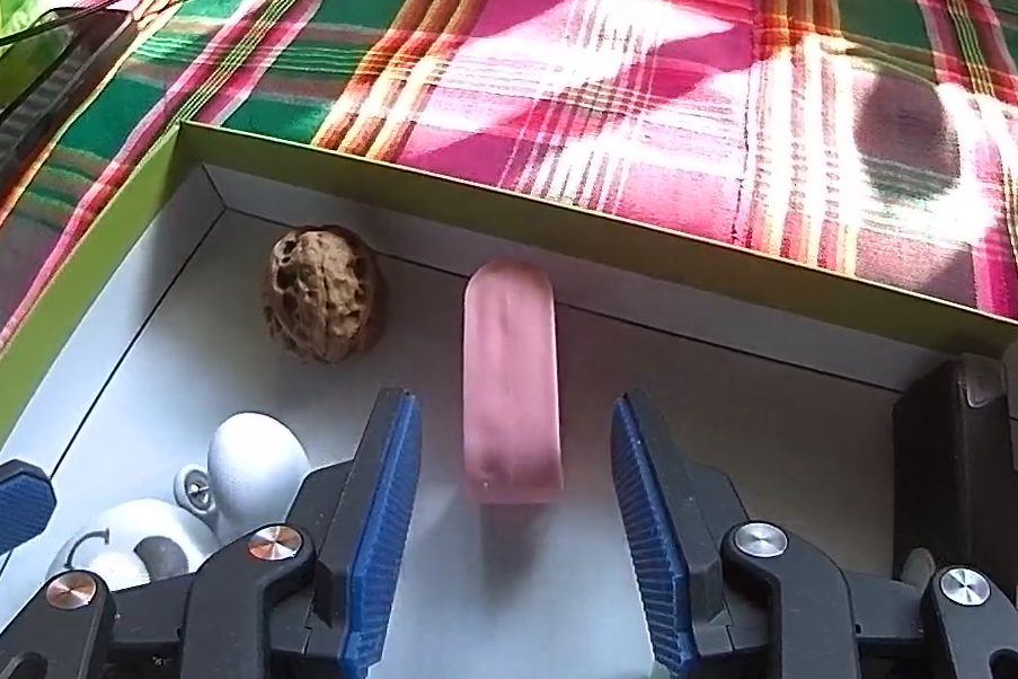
Q1. If you sort the pink bar and the white egg-shaped toy by x ascending, which is at index 0, the white egg-shaped toy or the pink bar?
A) the pink bar
B) the white egg-shaped toy
A1. B

Q2. Which direction would be a mistaken instruction for sliding from the white egg-shaped toy over to the walnut in this image, right or left?
A) left
B) right
A2. A

Q3. Panning a tight window horizontally from the pink bar toward the black block seen at x=961, y=473: is that a pan to the right or left?
A) right
B) left
A3. A

Q4. Turn the photo upside down with a half-turn. Is the walnut then to the left or right of the black block seen at x=961, y=473?
A) right
B) left
A4. A

Q5. Trimming the image from the bottom edge upward, which of the black block seen at x=961, y=473 or the walnut stays visible longer?
A) the black block
B) the walnut
A5. B

